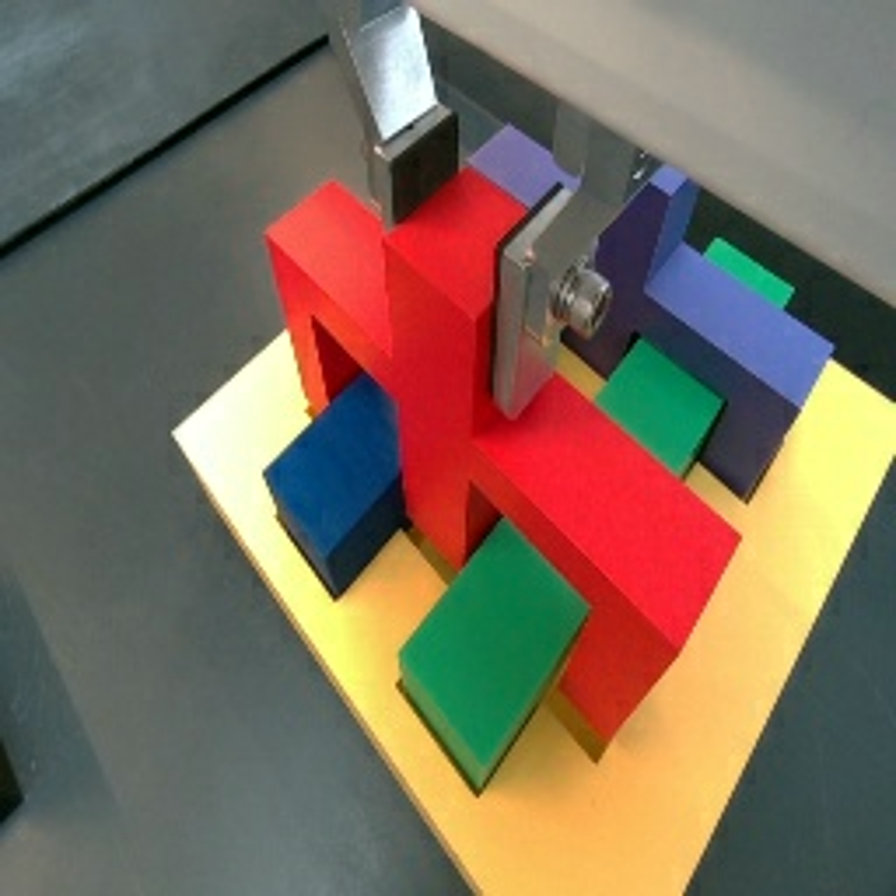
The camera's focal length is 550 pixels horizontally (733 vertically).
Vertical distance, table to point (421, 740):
0.054 m.
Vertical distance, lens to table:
0.251 m.
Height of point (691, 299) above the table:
0.097 m.
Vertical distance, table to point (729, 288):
0.097 m.
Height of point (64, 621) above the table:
0.000 m.
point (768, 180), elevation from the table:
0.210 m.
